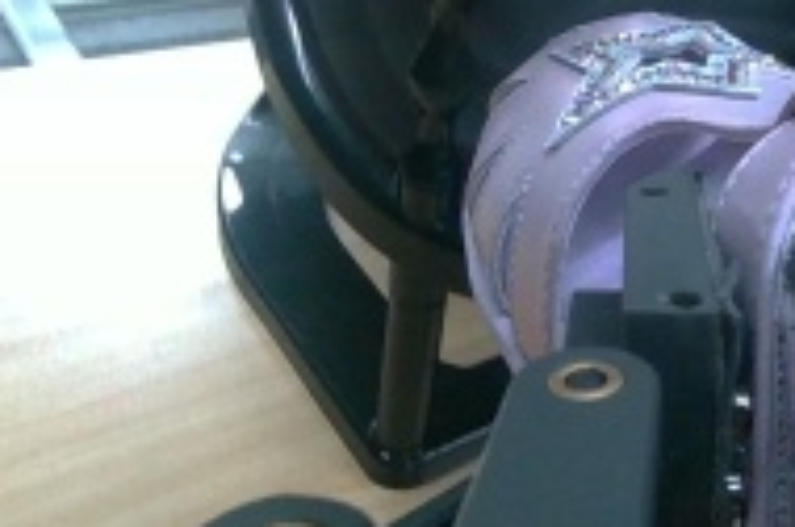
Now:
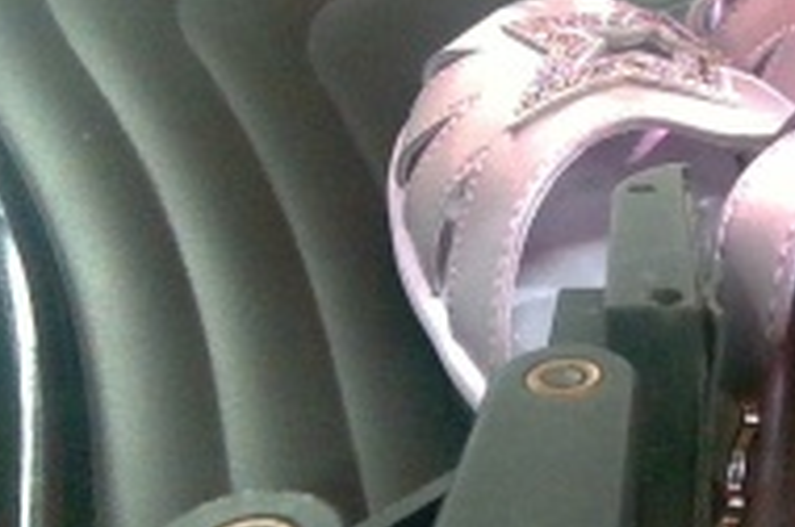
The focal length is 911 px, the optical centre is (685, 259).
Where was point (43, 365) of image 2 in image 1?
out of view
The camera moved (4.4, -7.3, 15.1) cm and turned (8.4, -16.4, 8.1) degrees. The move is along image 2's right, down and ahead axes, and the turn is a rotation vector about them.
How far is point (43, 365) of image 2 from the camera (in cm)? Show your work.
Match in image 1: out of view, so can't triangulate
Depth: about 13.9 cm
